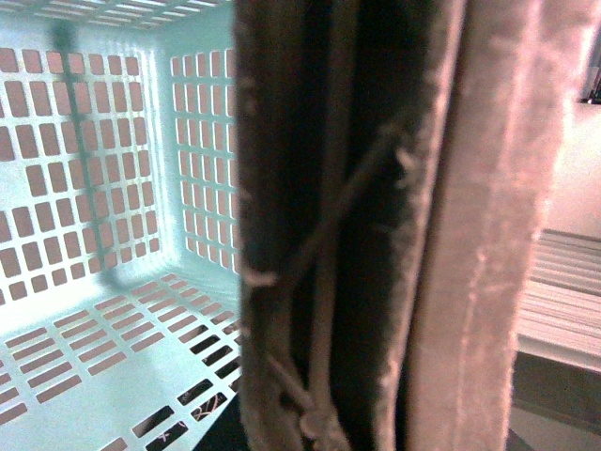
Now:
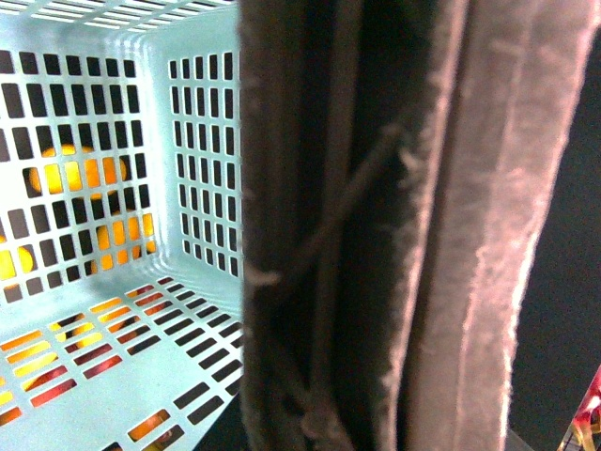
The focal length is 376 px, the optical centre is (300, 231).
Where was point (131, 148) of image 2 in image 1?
[135, 146]
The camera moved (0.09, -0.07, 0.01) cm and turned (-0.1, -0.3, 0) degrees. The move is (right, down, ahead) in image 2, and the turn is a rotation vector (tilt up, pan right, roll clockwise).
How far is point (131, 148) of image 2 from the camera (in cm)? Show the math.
Match in image 1: (135, 146)
Lens distortion: small
Without the rotation = (135, 146) rotated by (0.1, 0.3, 0) degrees = (137, 146)
Parallax in x = 137 - 131 = 6 px, too small to triangulate
Estimated depth ≈ 31.8 cm
